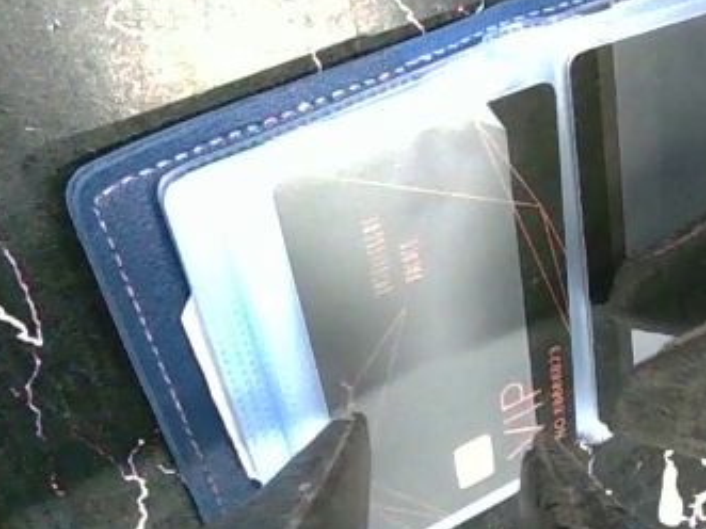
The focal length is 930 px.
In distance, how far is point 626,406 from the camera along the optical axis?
0.494 ft

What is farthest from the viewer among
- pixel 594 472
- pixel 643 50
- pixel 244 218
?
pixel 594 472

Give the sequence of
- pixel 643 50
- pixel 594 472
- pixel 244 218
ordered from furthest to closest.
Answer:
pixel 594 472 > pixel 643 50 > pixel 244 218

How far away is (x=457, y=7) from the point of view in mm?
162

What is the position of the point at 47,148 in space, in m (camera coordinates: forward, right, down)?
(0.140, -0.044, -0.017)

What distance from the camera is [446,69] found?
157 mm

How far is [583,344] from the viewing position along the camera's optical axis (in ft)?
0.623

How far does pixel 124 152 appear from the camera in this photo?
141 mm

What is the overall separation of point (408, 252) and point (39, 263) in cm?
5.9

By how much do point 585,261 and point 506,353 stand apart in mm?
24

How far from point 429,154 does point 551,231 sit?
32mm

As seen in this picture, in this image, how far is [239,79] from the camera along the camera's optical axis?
149mm

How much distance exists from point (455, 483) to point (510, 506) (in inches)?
1.40

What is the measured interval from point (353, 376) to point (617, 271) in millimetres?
59

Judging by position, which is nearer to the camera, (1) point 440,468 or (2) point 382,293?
(2) point 382,293

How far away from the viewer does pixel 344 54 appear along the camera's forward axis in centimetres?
15.6

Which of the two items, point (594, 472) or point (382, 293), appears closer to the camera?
point (382, 293)

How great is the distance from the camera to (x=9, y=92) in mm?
135

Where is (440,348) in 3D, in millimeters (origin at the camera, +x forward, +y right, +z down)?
(172, 17, 16)

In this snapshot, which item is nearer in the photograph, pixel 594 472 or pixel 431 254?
pixel 431 254

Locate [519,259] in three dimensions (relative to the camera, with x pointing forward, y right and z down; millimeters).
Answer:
(173, 32, -1)

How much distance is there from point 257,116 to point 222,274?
0.025 meters

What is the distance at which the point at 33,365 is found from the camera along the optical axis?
0.150 metres
